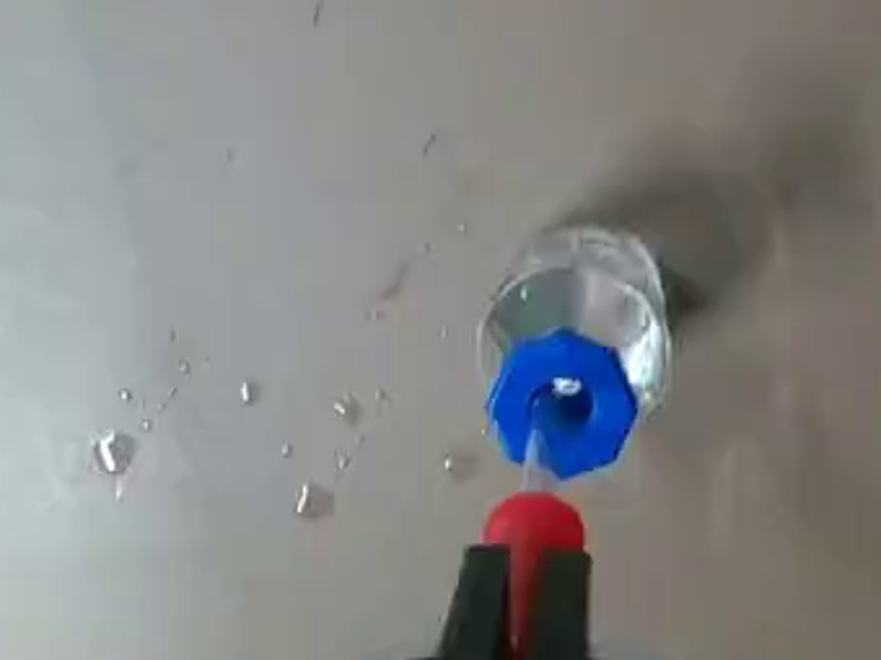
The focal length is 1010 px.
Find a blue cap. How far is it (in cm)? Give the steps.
Location: (563, 386)
Endpoints: (534, 339), (589, 471)
Apparent size = sqrt((589 - 534)^2 + (471 - 339)^2) = 143 px
True size ≈ 3.5 cm
Depth = focal length * true size / apparent size = 1010 * 3.5 / 143 = 24.7 cm
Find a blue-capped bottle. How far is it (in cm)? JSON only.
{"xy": [573, 332], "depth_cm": 24.5}
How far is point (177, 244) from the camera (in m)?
0.34
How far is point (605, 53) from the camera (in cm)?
32.5
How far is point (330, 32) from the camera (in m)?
0.33
